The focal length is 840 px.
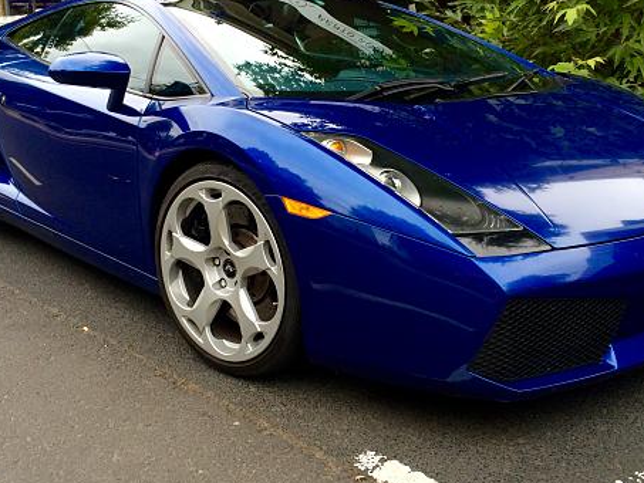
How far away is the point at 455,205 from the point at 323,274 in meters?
0.43

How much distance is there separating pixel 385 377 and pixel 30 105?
2124 mm

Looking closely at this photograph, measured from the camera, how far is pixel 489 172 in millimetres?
2404

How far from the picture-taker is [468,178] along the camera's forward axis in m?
2.36

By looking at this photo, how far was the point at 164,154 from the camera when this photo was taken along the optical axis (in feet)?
9.45

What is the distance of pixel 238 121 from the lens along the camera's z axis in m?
2.66

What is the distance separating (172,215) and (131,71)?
0.67m

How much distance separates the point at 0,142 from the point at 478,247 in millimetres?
2685

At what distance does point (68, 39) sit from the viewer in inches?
150

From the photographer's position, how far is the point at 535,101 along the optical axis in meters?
2.99

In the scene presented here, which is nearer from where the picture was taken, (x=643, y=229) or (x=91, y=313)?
(x=643, y=229)

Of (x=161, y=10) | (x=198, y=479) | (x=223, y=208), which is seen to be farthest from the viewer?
(x=161, y=10)

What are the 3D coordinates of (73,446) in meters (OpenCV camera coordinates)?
(-0.73, 0.60, 2.47)

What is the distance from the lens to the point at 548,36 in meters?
5.36

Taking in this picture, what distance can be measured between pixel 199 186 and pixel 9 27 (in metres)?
2.28

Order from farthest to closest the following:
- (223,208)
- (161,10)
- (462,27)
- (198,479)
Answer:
(462,27)
(161,10)
(223,208)
(198,479)

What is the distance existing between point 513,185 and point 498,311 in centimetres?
43

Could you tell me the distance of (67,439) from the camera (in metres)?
2.51

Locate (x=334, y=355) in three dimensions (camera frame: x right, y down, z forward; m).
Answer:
(0.04, 0.34, 2.49)

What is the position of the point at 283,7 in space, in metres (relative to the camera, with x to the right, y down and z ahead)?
(-0.16, -0.98, 3.51)

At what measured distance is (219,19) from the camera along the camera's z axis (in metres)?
3.23

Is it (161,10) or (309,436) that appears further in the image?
(161,10)
